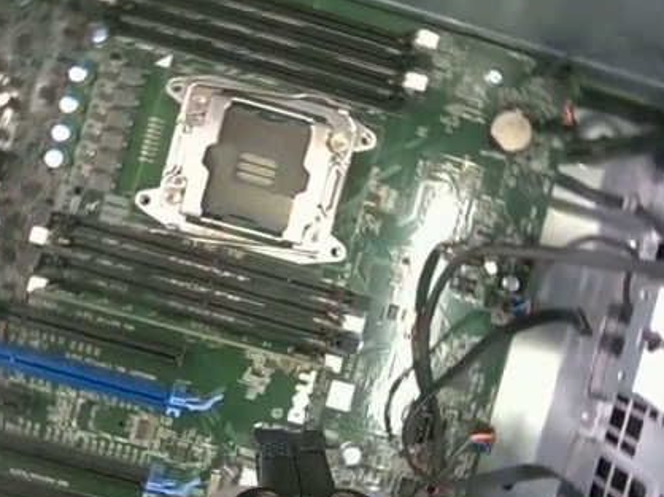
Please tell me the depth of the motherboard at 421,173 as seen from the camera.
1: 108.6cm
2: 203.1cm
3: 31.1cm
4: 58.1cm
3

What's the 3D distance the point at 509,456 to the motherboard at 421,173?
1: 15.5cm
2: 7.6cm
1

How far from the point at 450,194 is the point at 625,281?
1: 1.4cm
2: 2.6cm
3: 8.8cm
4: 4.8cm
3

The point at 450,194 — depth?
1: 7.3cm
2: 11.9cm
3: 19.3cm
4: 31.3cm
4

